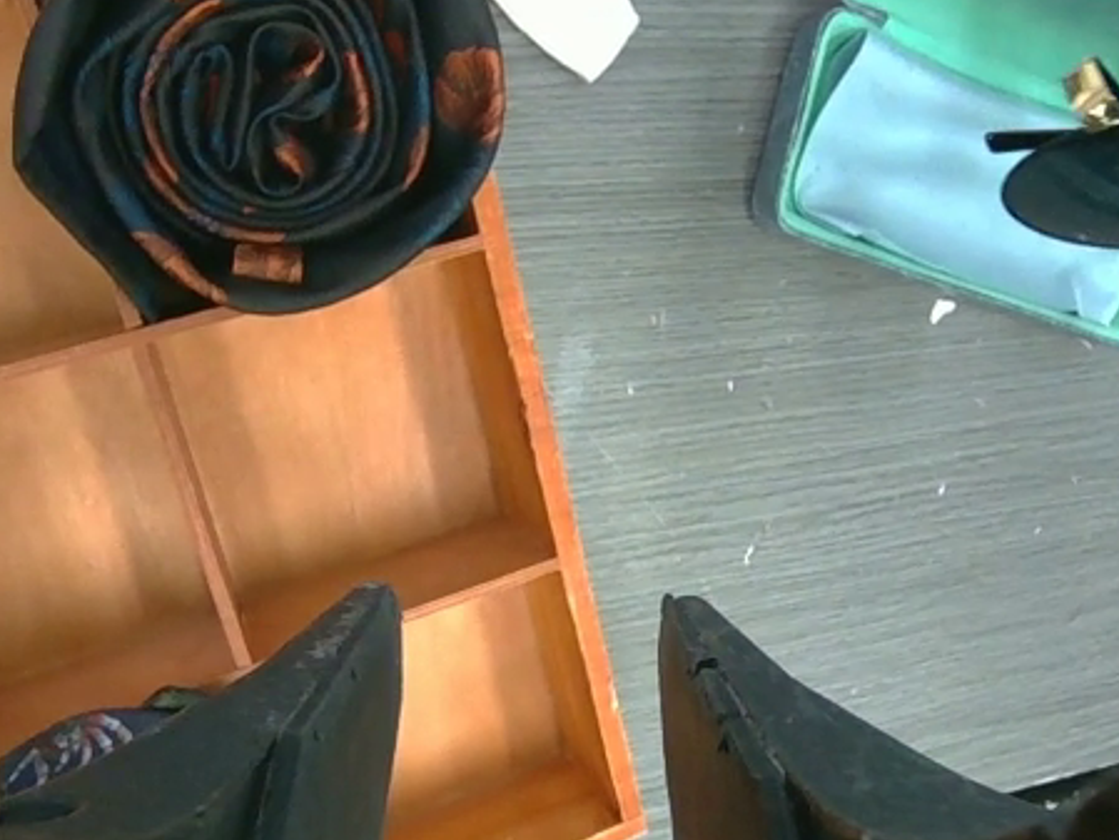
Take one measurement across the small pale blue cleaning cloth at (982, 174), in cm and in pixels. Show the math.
Actual size ~ 5.7 cm
Opposite edges: (943, 270), (1014, 97)
Size in the image = sqrt((1014 - 943)**2 + (270 - 97)**2) = 187 px
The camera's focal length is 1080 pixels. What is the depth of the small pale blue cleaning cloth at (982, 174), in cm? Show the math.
Distance from the camera = focal length * actual size / size in the image = 1080 * 5.7 / 187 = 32.9 cm
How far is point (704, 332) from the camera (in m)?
0.34
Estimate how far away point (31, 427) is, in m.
0.27
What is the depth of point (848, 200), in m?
0.34
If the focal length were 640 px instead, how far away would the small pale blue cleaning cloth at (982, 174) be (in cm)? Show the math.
Distance from the camera = focal length * actual size / size in the image = 640 * 5.7 / 187 = 19.5 cm
